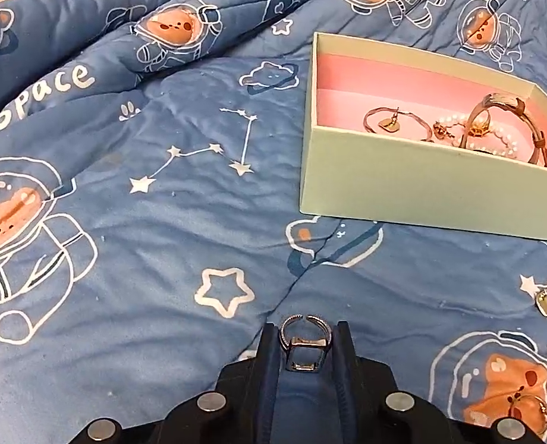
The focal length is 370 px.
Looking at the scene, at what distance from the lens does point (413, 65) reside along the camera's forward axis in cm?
25.4

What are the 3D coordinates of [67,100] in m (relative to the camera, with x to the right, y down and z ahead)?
(-0.134, -0.078, 0.199)

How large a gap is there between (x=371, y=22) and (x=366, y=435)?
0.35m

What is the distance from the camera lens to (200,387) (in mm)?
111

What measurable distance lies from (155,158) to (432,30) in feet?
1.02

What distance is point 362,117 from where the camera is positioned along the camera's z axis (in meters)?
0.25

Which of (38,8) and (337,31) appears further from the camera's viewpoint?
(337,31)

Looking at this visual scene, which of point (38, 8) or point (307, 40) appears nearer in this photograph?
point (38, 8)

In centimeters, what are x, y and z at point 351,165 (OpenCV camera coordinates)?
(3.4, -2.5, 15.5)

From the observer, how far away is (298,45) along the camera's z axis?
31.9 centimetres

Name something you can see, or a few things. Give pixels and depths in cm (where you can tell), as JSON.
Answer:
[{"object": "box", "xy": [457, 196], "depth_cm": 15.9}, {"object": "blue quilt", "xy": [100, 208], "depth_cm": 15.7}, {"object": "silver ring", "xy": [304, 340]}]

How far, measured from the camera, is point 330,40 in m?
0.25

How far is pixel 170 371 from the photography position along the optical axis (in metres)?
0.11

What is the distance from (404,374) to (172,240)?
10.8cm

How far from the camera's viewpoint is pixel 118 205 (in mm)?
161

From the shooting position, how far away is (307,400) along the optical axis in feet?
0.36

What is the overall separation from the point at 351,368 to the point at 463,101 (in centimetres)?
26.7

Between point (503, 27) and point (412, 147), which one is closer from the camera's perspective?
point (412, 147)
